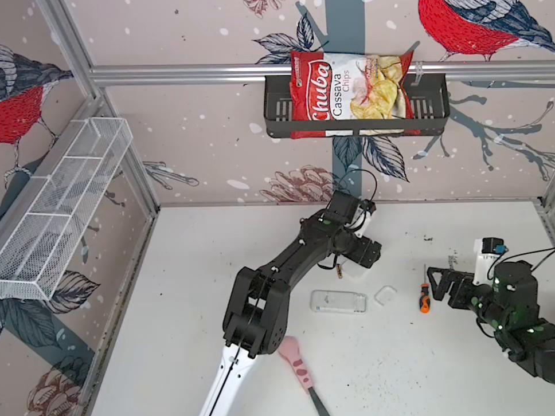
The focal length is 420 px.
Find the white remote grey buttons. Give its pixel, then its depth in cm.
(322, 301), 100.6 cm
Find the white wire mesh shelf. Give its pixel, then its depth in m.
(56, 205), 0.803 m
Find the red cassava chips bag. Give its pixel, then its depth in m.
(331, 93), 0.887 m
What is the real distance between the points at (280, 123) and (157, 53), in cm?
31.3
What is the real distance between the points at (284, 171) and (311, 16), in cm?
43.2
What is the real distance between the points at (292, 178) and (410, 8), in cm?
54.0
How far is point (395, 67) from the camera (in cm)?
88.0
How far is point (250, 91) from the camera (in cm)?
101.9
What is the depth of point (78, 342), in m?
0.930
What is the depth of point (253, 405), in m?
0.860
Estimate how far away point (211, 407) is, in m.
0.666
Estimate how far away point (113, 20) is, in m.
0.884
